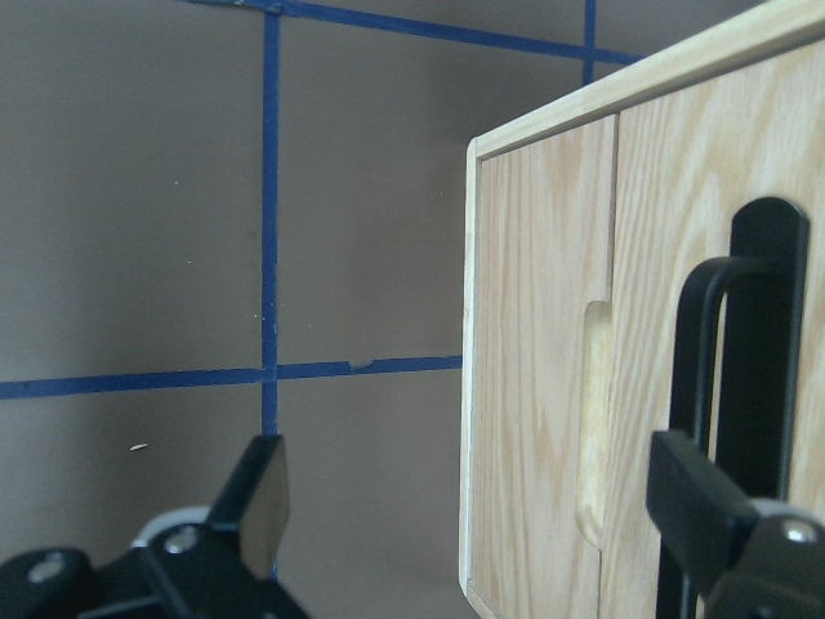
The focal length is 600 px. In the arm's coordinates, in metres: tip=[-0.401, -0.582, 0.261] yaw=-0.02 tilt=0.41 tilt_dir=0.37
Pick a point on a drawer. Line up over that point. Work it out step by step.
Drawer: pixel (658, 258)
Where the gripper would land: (305, 347)
Gap right in the picture ≈ 0.114 m
Gap up in the picture ≈ 0.052 m
Picture right, in the arm's axes = (cos(yaw), sin(yaw)) = (cos(-0.02), sin(-0.02)) = (1.000, -0.020)
Picture up, in the arm's axes = (-sin(yaw), cos(yaw)) = (0.020, 1.000)
Move = gap right × picture right + gap up × picture up = 0.114 × (1.000, -0.020) + 0.052 × (0.020, 1.000) = (0.115, 0.050) m
New position = tip + move = (-0.401, -0.582) + (0.115, 0.050) = (-0.286, -0.532) m
Distance to move = √(0.115² + 0.050²) = 0.125 m
Already lined up (within 0.02 m)? 0.125 ≥ 0.02, so no
